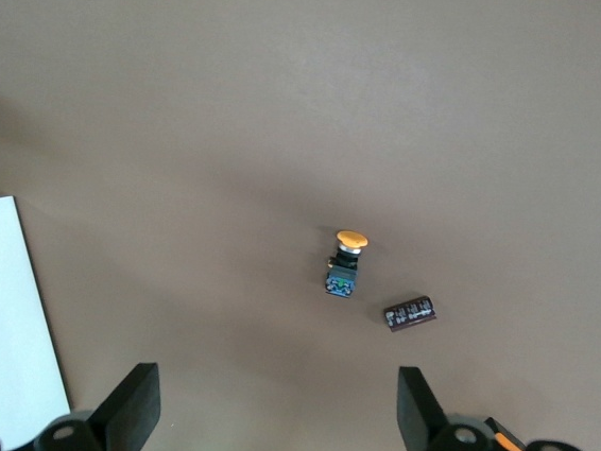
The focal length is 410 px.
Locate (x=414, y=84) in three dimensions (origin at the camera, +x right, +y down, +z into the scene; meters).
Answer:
(0.137, -0.169, 0.487)

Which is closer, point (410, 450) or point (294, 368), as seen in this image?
point (410, 450)

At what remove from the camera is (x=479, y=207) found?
0.512m

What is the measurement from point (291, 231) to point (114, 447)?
1.417 ft

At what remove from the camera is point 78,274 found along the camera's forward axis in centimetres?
59.0

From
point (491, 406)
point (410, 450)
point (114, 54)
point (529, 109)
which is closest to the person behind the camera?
point (410, 450)

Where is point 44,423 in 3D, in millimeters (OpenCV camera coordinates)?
(-366, 284, 588)

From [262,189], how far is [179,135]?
12.6 cm

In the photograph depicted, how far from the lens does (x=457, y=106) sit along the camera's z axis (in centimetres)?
48.8

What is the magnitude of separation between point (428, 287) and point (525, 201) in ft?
0.532

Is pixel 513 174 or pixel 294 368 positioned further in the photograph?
pixel 294 368

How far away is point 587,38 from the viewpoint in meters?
0.457

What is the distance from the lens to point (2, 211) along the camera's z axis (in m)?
0.551

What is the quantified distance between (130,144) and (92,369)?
13.69 inches

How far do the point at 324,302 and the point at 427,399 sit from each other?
44.3 cm

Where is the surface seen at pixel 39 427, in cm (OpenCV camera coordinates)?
(-36.8, 28.5, 58.1)

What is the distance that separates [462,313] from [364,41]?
0.370 meters

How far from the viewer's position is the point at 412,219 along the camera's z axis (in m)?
0.524

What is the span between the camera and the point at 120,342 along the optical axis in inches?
23.94

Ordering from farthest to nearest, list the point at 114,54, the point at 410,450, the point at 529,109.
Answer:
the point at 114,54, the point at 529,109, the point at 410,450

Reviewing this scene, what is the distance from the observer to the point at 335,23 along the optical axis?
0.481 meters

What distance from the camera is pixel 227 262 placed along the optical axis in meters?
0.563

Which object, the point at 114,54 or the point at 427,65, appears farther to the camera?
the point at 114,54
